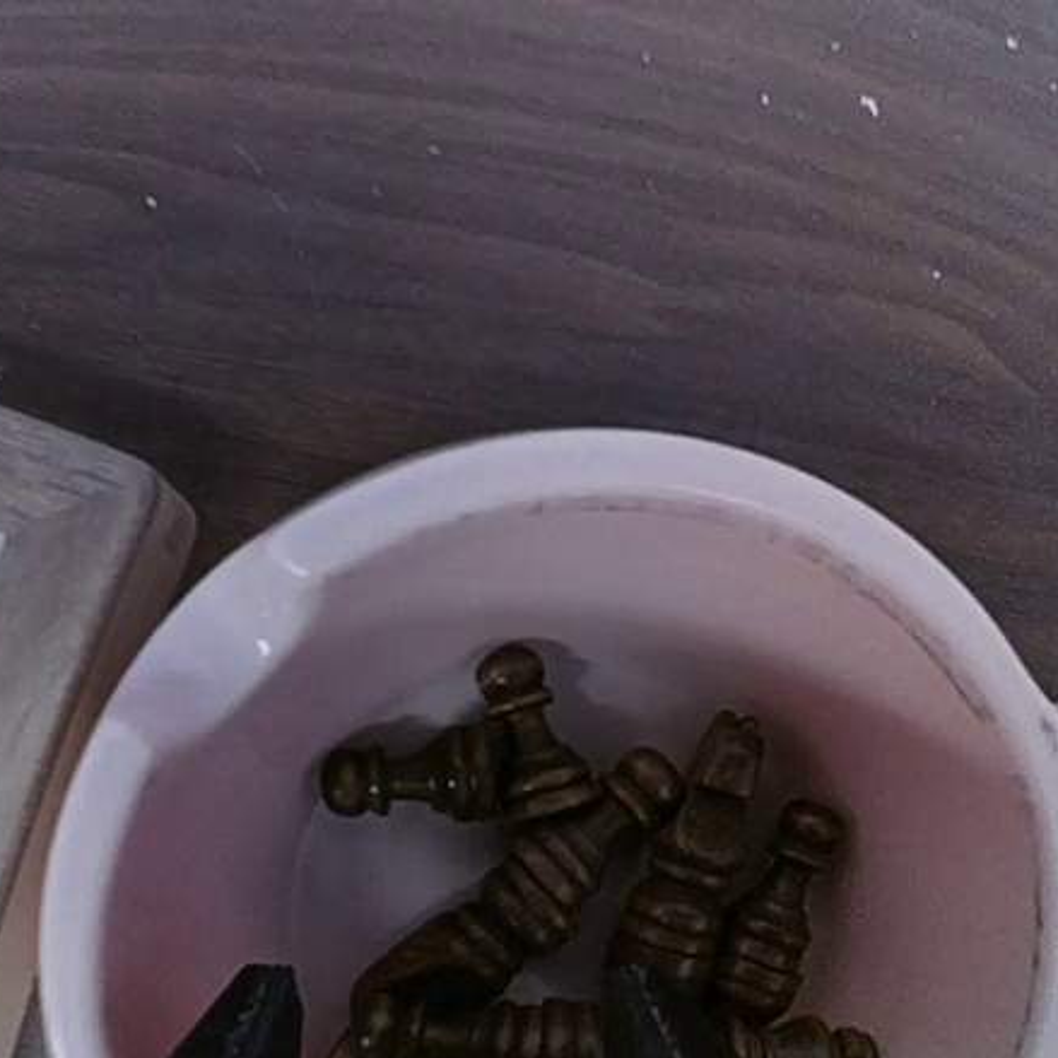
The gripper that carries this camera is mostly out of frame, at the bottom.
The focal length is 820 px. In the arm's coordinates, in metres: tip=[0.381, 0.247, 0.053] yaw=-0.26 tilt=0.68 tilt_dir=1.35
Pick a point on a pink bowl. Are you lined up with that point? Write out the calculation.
Pink bowl: pixel (620, 483)
Going straight down, the gripper lands at: (455, 972)
Gap right in the image ≈ 0.021 m
Gap up in the image ≈ 0.062 m
Image right, in the arm's axes = (cos(yaw), sin(yaw)) = (cos(-0.26), sin(-0.26)) = (0.966, -0.257)
Image up, in the arm's axes = (-sin(yaw), cos(yaw)) = (0.257, 0.966)
Move = gap right × image right + gap up × image up = 0.021 × (0.966, -0.257) + 0.062 × (0.257, 0.966) = (0.036, 0.054) m
New position = tip + move = (0.381, 0.247) + (0.036, 0.054) = (0.417, 0.301) m
Distance to move = √(0.036² + 0.054²) = 0.065 m
Lined up (within 0.02 m)? 0.065 ≥ 0.02, so no
